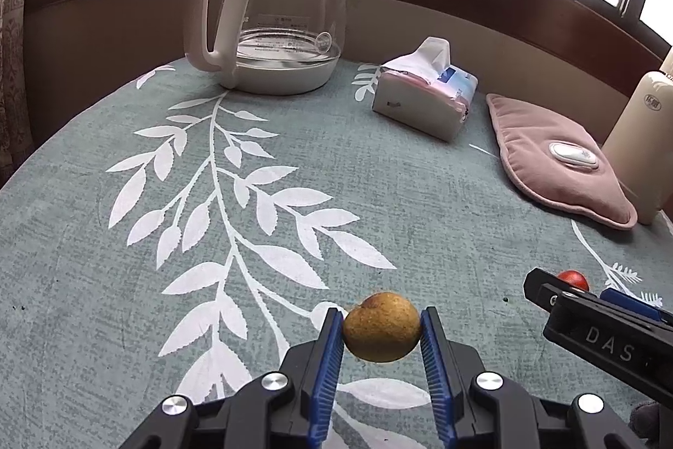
Operator: If the small yellow-brown fruit near x=383, y=328 were moved to exactly where the tissue pack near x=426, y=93 is, would it look smaller in the photo?
Robot: Yes
Operator: If the photo were rotated 180 degrees, which side would the grey-green leaf-print cloth near x=185, y=234 end up on, right or left?
Robot: Right
Operator: Suppose we store range-from-camera for the small yellow-brown fruit near x=383, y=328 and the tissue pack. Which gets the minimum of the two ranges, the small yellow-brown fruit near x=383, y=328 or the tissue pack?
Robot: The small yellow-brown fruit
Operator: Could the robot's hand less easily wrap fully around the small yellow-brown fruit near x=383, y=328 than around the tissue pack?
Robot: No
Operator: Turn the image a quarter turn counterclockwise. Which of the tissue pack or the small yellow-brown fruit near x=383, y=328 would then be further left?
Robot: The tissue pack
Operator: Photographed from the same distance, which would take up more pixels in the image, the tissue pack or the small yellow-brown fruit near x=383, y=328?
Robot: The tissue pack
